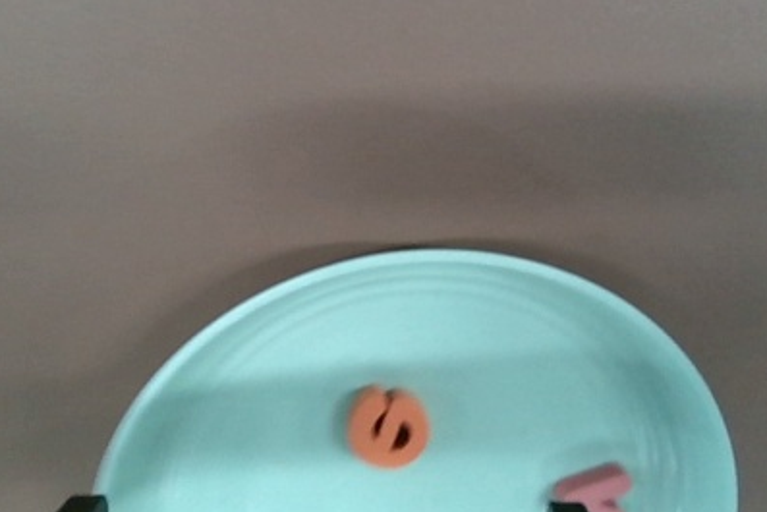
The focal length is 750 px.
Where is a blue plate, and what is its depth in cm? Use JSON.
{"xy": [244, 499], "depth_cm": 24.1}
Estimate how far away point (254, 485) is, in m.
0.240
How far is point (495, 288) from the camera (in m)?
0.220
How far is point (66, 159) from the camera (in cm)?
21.2
